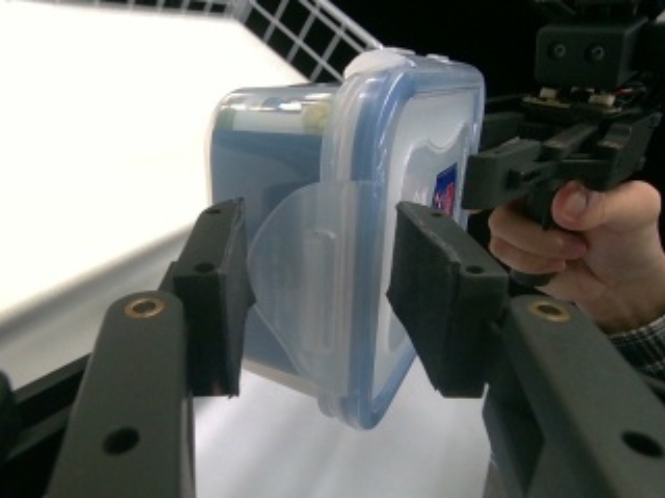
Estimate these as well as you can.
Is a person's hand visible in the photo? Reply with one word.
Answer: Yes
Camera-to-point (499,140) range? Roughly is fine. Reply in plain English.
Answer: The range from the camera to point (499,140) is 25 cm.
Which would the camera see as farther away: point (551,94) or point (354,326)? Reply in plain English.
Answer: Of point (551,94) and point (354,326), the more distant from the viewpoint is point (551,94).
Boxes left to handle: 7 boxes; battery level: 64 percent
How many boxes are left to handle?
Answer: 7 boxes
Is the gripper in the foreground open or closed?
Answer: The gripper is open, with a gap between its jaws.
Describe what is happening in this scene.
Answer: A clear plastic box with a pale lid and a blue band around its rim is tilted between the dark jaws of a gripper. On the right, a person's hand holds another dark mechanical device beside the box. There is a bright white surface on the left, with part of a white wire grid behind it.
